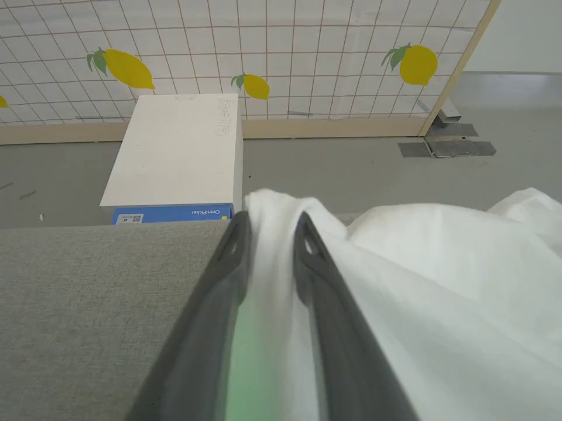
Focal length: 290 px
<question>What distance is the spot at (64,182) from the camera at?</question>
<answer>64.3 cm.</answer>
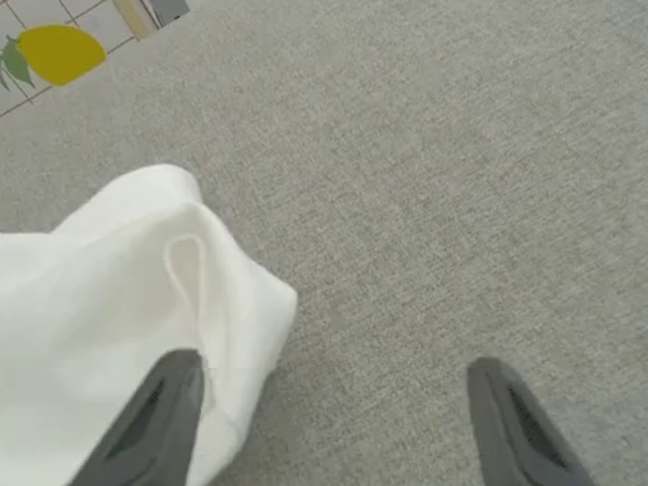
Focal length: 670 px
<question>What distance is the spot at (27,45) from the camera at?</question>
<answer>77.9 cm.</answer>
